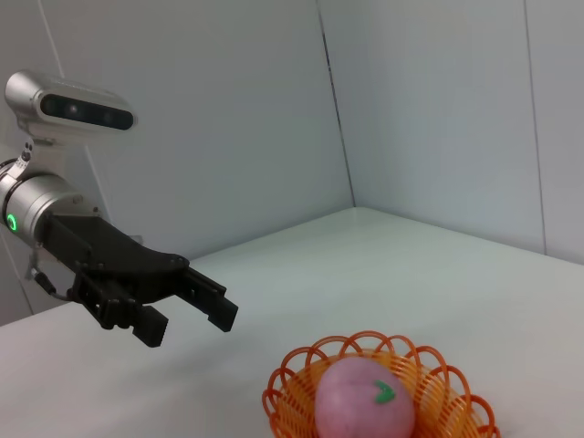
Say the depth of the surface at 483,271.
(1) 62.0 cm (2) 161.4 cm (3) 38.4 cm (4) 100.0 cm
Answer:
1
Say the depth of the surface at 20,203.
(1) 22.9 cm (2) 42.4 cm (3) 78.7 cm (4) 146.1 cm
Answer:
2
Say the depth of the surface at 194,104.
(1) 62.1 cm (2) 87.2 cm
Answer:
2
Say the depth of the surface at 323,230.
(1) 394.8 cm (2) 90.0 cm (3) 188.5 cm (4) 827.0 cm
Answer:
2
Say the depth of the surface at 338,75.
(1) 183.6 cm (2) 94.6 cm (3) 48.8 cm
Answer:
2
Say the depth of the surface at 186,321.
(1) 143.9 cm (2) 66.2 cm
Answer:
2
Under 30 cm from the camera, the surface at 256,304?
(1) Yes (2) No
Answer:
2
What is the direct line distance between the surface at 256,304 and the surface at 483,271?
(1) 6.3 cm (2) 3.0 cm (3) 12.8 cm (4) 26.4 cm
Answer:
4
